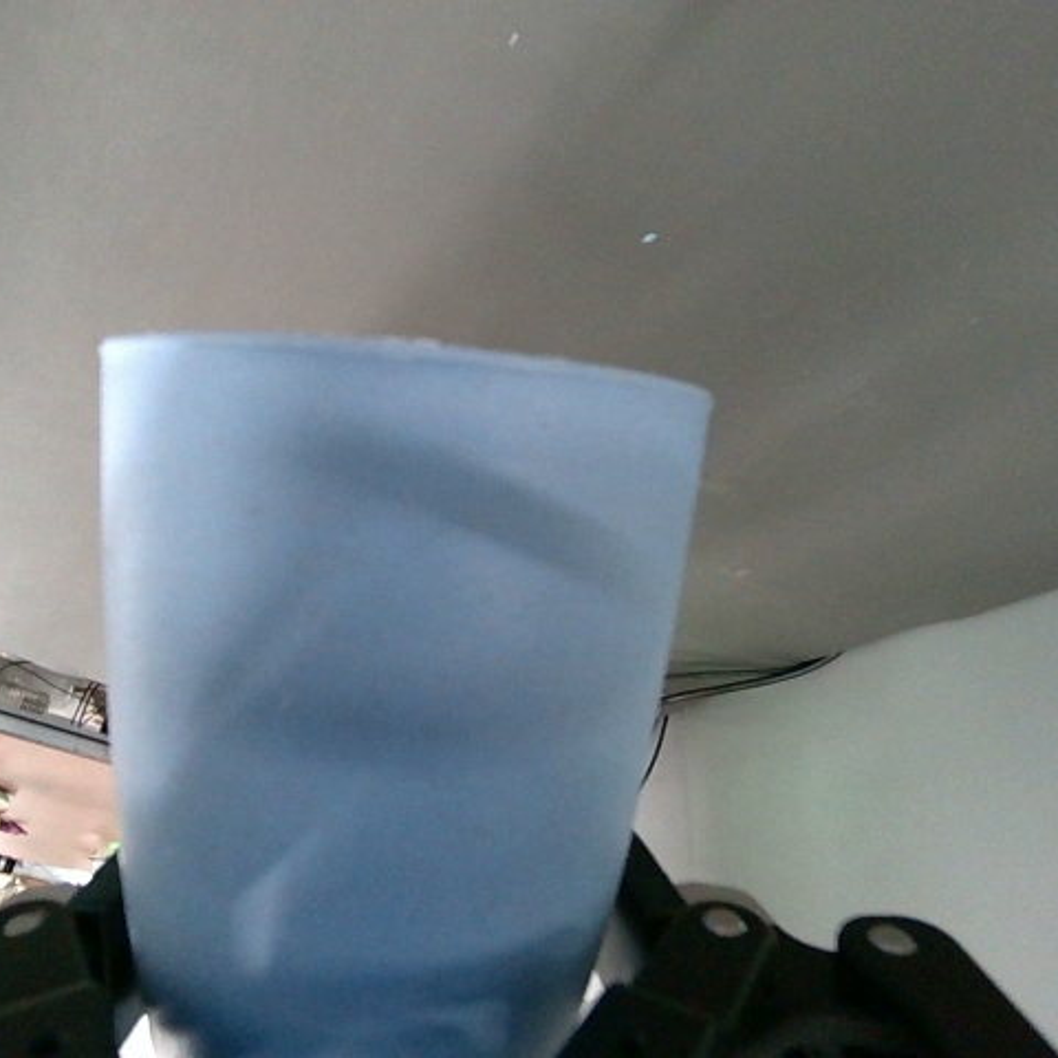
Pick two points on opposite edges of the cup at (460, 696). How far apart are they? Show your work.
Real size ≈ 6.5 cm
Edge pixels: (111, 696), (660, 696)
Apparent size = 660 - 111 = 549 px
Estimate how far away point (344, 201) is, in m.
0.55
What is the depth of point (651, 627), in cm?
9.8
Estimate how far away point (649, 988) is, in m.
0.10
